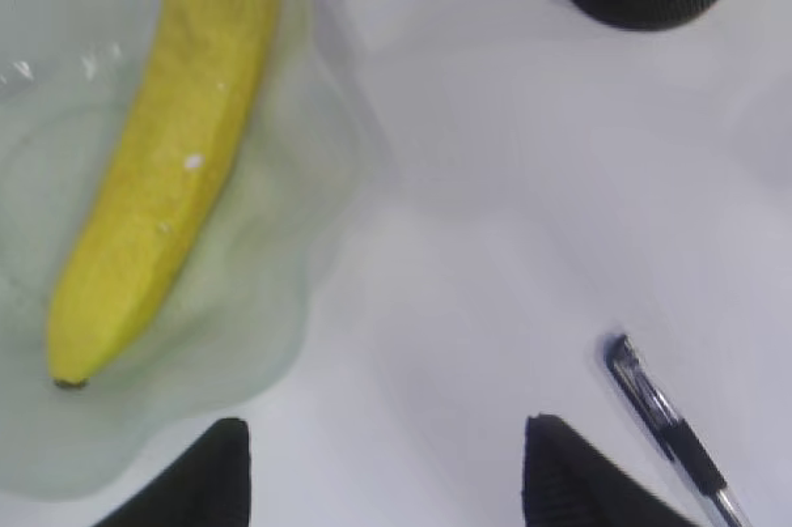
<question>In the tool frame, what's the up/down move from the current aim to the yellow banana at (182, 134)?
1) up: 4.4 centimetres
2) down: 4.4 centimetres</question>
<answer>1</answer>
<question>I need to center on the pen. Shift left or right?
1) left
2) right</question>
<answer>2</answer>
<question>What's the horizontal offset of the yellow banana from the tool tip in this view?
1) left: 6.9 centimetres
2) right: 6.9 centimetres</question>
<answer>1</answer>
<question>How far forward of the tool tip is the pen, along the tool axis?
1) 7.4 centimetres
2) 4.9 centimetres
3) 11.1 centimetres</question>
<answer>3</answer>
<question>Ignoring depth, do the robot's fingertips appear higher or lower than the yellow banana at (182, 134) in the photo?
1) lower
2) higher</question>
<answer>1</answer>
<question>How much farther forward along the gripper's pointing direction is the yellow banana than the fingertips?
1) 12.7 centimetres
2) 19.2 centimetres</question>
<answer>1</answer>
